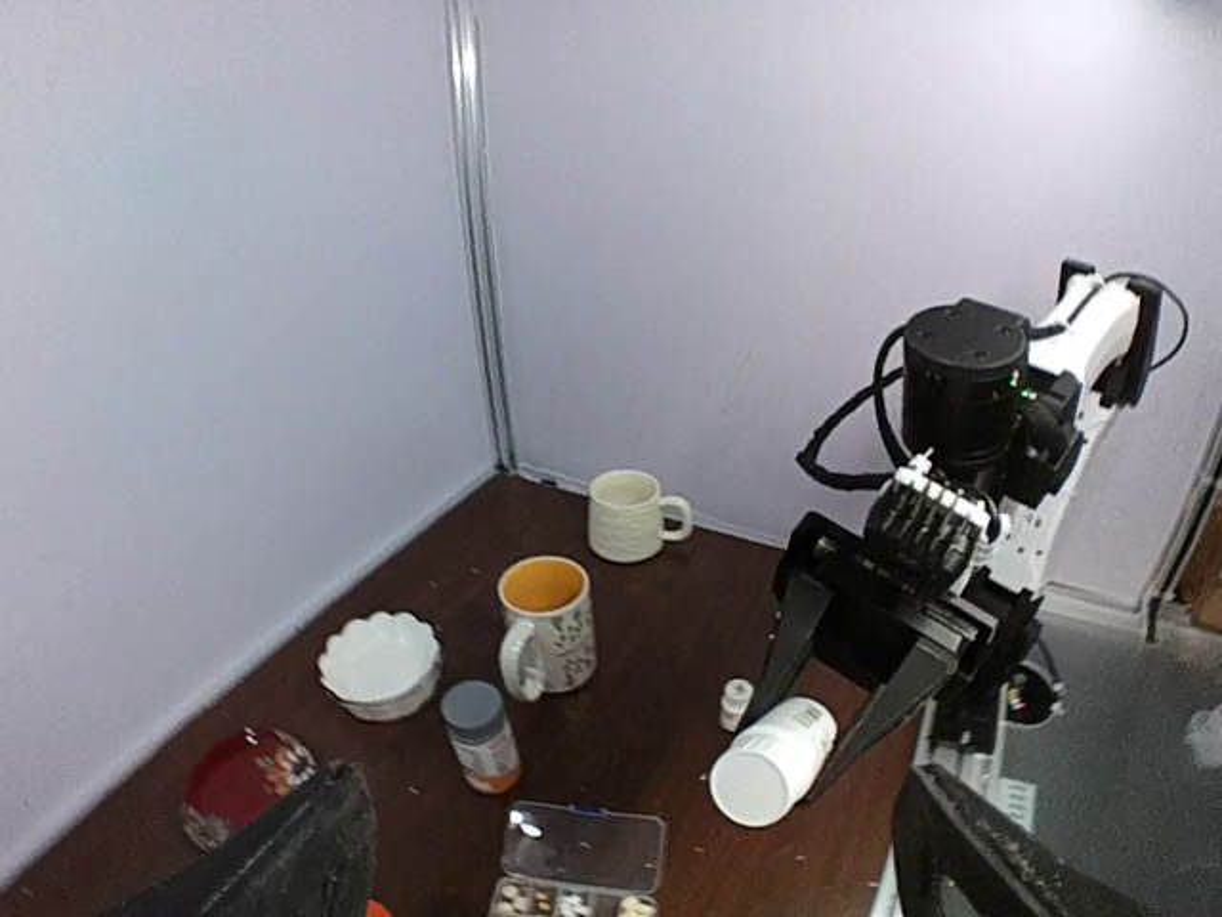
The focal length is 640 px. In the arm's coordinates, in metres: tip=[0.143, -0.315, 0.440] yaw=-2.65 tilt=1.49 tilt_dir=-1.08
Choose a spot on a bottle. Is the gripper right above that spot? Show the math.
Bottle: pixel (472, 707)
Where the gripper would land: below the image
Gap right in the image ~ -0.148 m
Gap up in the image ~ 0.288 m
Image right, in the arm's axes = (cos(yaw), sin(yaw)) = (cos(-2.65), sin(-2.65)) = (-0.882, -0.472)
Image up, in the arm's axes = (-sin(yaw), cos(yaw)) = (0.472, -0.882)
Move = gap right * image right + gap up * image up = -0.148 * (-0.882, -0.472) + 0.288 * (0.472, -0.882) = (0.266, -0.184) m
Target = tip + move = (0.143, -0.315) + (0.266, -0.184) = (0.409, -0.499) m
Distance to move = sqrt(0.266**2 + (-0.184)**2) = 0.323 m
Lined up (within 0.02 m)? 0.323 >= 0.02, so no
